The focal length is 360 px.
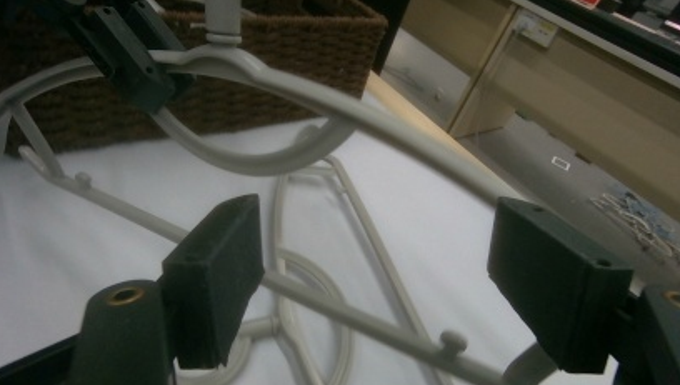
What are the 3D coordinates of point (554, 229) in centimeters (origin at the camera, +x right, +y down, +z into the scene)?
(4.6, 0.8, 7.8)

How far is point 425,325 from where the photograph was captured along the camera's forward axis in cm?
28.2

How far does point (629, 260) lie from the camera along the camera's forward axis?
4.917 feet

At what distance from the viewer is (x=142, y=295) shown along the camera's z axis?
6.2 cm

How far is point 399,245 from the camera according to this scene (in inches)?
13.26

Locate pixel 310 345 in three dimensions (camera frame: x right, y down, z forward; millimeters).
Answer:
(-20, 105, 247)

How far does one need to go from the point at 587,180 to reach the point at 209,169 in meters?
2.136

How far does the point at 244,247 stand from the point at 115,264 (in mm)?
217

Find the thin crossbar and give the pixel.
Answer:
(340, 307)

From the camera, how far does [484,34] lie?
156.8cm

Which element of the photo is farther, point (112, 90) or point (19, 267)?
point (112, 90)

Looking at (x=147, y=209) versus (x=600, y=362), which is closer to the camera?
(x=600, y=362)

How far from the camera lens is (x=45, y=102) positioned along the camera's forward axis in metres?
0.278

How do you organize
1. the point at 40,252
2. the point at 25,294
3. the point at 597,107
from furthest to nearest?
the point at 597,107 > the point at 40,252 > the point at 25,294

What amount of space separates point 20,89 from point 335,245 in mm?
259

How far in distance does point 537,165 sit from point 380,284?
190.6 centimetres

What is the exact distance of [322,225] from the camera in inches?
13.01

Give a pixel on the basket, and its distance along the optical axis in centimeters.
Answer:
(324, 50), 39.9 centimeters

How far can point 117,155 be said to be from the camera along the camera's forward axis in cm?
32.6
